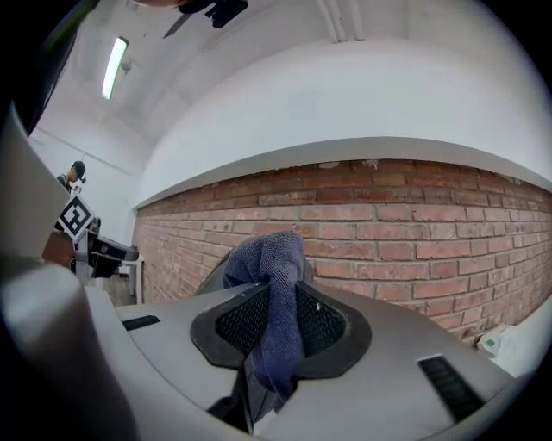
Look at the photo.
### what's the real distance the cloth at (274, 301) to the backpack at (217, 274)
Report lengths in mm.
295 mm

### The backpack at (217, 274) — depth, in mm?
321 mm

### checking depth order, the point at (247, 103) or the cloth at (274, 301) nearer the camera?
the cloth at (274, 301)

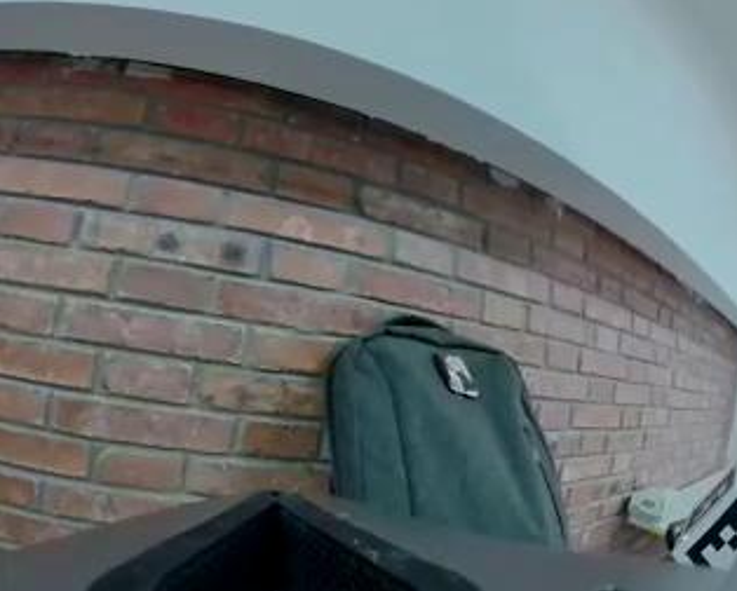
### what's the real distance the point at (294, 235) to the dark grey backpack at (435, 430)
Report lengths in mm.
295 mm

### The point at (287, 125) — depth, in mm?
472 mm

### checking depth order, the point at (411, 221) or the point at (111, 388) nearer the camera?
the point at (111, 388)

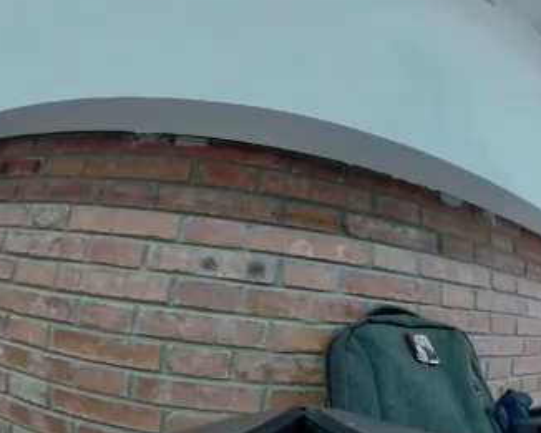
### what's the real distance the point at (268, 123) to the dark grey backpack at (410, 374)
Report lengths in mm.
444 mm

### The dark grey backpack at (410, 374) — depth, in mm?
261 mm

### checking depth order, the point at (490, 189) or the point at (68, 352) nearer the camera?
the point at (68, 352)

